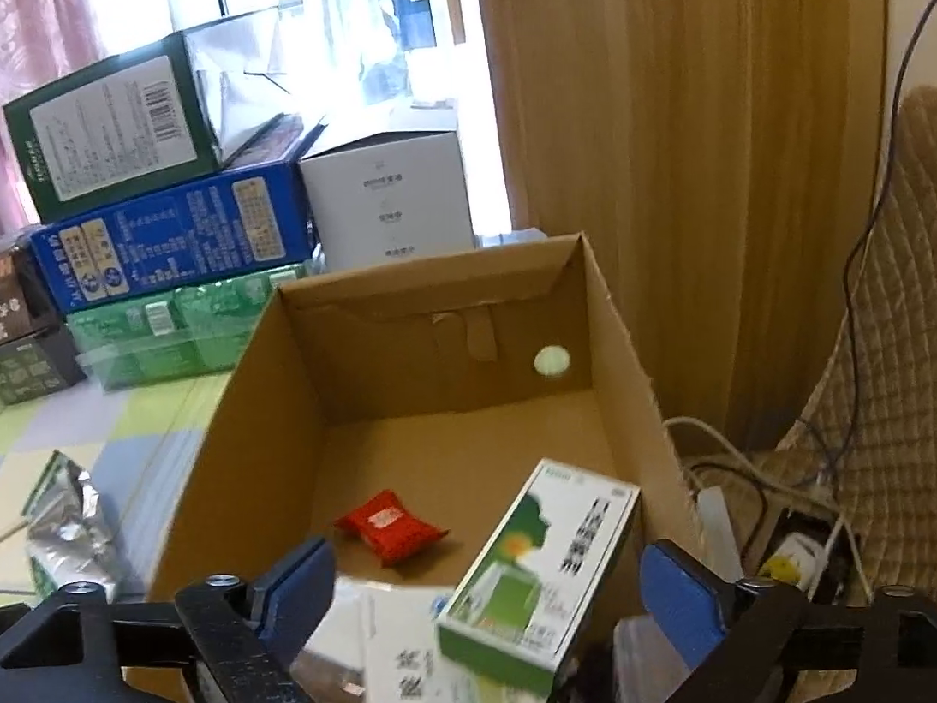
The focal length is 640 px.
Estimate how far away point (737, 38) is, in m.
0.595
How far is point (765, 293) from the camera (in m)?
0.803
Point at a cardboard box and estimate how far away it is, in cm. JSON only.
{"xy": [383, 173], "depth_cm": 49.0}
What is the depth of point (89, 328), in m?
0.535
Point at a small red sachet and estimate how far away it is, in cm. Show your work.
Position in the image: (383, 524)
Edges: (372, 550), (406, 509)
Size in the image = sqrt((406 - 372)^2 + (550 - 509)^2) = 53 px
Real size: about 3.3 cm
Depth = focal length * real size / size in the image = 640 * 3.3 / 53 = 39.8 cm
